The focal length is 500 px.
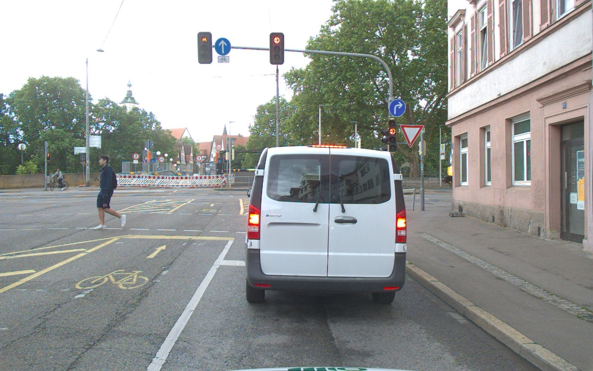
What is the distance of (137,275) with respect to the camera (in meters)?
7.65

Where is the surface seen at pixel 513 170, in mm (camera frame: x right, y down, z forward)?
(5979, -333, 14046)

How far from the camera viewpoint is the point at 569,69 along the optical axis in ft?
34.1

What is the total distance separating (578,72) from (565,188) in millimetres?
2575

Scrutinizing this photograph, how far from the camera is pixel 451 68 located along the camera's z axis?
768 inches

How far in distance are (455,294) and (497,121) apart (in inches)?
381

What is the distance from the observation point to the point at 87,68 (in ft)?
150

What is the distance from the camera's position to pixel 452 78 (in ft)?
63.0

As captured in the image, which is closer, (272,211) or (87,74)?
(272,211)

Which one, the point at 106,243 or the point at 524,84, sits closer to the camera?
the point at 106,243

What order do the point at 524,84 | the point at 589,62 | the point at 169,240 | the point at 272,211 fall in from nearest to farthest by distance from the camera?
the point at 272,211, the point at 589,62, the point at 169,240, the point at 524,84

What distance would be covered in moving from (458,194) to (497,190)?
3877 mm

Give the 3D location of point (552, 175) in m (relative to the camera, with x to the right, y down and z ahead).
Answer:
(5.75, -0.15, 11.43)

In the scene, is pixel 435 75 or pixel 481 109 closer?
pixel 481 109

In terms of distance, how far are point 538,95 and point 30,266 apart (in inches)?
448

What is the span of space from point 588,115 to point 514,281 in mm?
4441

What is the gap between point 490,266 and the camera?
8.64m

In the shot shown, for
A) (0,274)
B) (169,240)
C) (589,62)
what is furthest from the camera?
(169,240)

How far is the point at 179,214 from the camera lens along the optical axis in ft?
58.6

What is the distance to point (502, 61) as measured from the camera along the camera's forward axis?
554 inches

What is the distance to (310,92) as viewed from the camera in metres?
43.8

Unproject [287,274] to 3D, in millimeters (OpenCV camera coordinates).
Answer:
(-151, 954, 5424)

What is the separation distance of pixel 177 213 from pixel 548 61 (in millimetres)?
12731
